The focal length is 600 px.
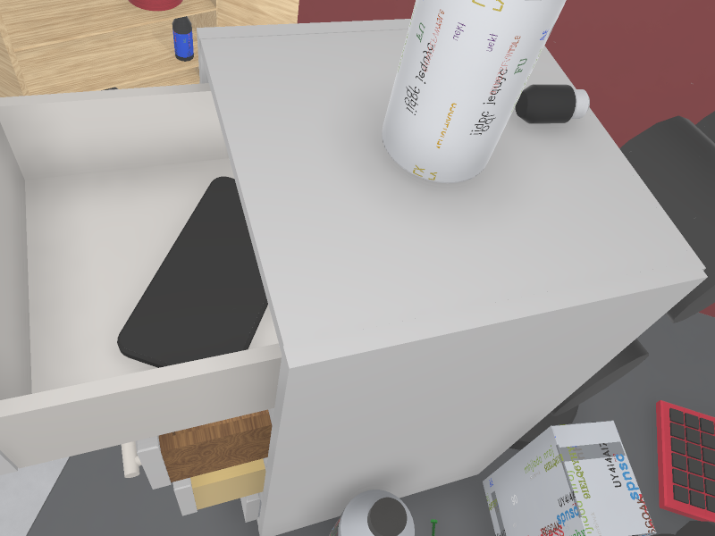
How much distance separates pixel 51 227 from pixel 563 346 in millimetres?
336

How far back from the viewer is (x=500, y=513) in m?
0.613

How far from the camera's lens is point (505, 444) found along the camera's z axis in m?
0.566

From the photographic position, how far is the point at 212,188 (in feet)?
1.398

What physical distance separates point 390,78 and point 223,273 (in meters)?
0.167

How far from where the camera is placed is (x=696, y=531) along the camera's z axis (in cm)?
51.7

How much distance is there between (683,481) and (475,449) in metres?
0.304

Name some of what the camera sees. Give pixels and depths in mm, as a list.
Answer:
- phone (200,288): 379 mm
- plug (551,104): 372 mm

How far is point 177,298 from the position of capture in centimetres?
37.2

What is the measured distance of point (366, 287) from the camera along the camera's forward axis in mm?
298

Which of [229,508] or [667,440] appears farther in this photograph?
[667,440]

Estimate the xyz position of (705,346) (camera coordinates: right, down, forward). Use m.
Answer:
(0.470, 0.106, 0.812)

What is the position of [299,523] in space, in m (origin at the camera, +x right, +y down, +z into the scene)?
(-0.056, 0.248, 0.581)

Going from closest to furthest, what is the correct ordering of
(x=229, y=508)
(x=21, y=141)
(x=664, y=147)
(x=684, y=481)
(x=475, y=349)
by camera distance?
(x=475, y=349), (x=21, y=141), (x=664, y=147), (x=229, y=508), (x=684, y=481)

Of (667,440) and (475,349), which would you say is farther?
(667,440)

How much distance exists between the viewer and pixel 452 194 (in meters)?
0.343

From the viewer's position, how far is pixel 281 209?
0.316 metres

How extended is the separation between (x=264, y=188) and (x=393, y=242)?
7.5cm
